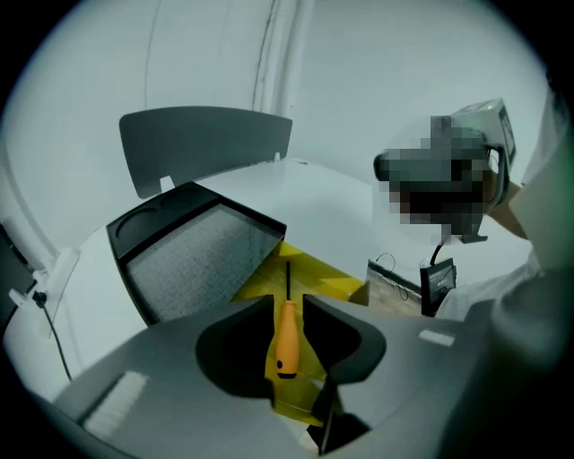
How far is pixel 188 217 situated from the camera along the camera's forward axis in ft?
0.642

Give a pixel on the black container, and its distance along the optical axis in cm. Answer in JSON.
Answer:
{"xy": [194, 255], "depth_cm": 15.5}

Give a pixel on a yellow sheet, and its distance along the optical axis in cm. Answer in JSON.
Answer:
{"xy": [327, 276], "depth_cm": 20.9}

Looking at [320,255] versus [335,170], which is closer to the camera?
[320,255]

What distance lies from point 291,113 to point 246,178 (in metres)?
0.592

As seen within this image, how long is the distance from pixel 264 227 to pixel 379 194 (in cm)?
93.9

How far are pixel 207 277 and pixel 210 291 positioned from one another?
0.061 ft

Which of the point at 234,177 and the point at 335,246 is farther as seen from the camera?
the point at 234,177

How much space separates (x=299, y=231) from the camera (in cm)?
32.0

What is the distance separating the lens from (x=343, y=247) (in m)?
0.303

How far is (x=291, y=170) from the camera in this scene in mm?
679

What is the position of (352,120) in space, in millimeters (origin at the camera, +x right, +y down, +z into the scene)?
(400, -657, 649)

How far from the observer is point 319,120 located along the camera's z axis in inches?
28.65

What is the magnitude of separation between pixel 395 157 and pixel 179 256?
247mm

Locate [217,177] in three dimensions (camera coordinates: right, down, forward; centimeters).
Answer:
(-27.2, -19.7, 47.7)

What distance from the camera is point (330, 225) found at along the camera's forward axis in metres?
0.361

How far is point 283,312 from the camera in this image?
0.155 m

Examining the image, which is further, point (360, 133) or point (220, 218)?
point (360, 133)

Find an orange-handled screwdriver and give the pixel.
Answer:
(285, 337)

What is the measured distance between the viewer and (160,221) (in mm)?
166
